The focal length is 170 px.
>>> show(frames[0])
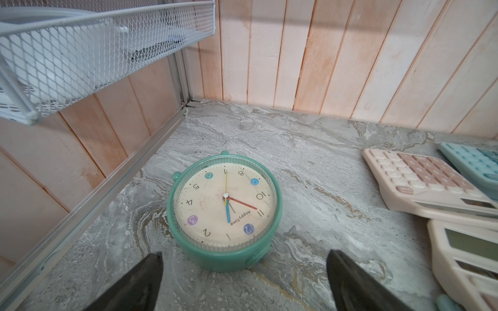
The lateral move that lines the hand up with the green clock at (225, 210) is 1.9 cm to the left.
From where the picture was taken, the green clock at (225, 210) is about 17.2 cm away.
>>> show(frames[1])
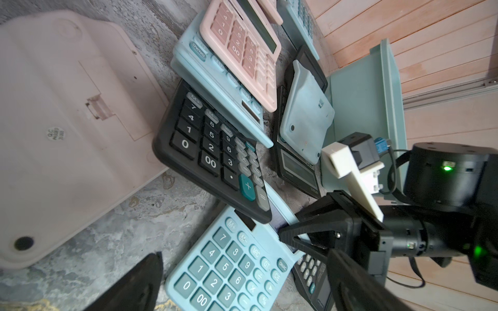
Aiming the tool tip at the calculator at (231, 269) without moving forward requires 1.3 cm to the left and 9.0 cm down.
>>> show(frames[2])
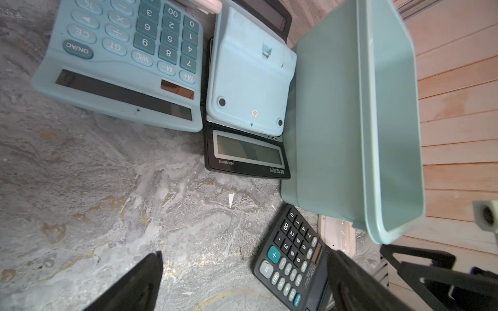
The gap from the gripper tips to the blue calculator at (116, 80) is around 16.4 cm.
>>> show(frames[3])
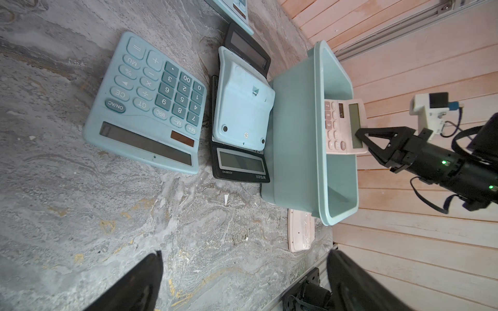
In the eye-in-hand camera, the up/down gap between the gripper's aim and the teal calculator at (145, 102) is 5.2 cm up.
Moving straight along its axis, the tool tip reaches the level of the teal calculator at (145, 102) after 14.3 cm.
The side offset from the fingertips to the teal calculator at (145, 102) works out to 11.2 cm to the left.
